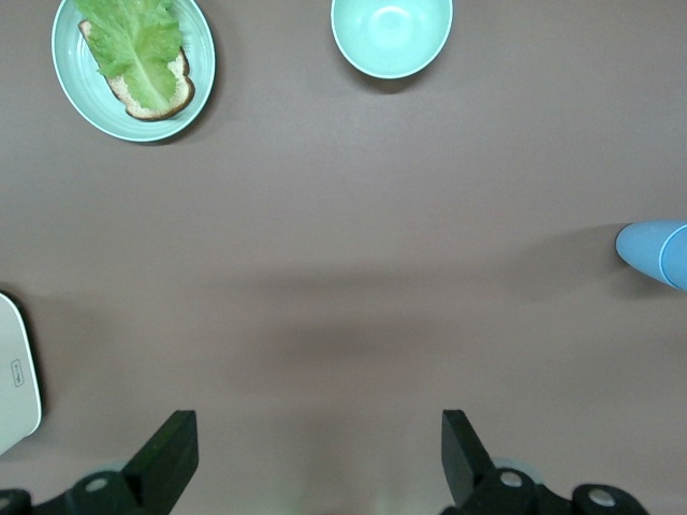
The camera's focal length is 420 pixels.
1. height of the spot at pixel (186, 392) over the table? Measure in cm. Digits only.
0.0
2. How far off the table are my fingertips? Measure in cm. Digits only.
41.1
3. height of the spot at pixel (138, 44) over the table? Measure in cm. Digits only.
3.5
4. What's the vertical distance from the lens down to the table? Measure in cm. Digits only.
55.9
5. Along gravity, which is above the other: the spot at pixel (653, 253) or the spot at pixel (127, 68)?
spot at pixel (653, 253)
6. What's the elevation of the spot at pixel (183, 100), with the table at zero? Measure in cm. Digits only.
1.8
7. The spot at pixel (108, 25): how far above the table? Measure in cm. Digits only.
3.1
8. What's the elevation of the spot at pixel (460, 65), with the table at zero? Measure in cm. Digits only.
0.0
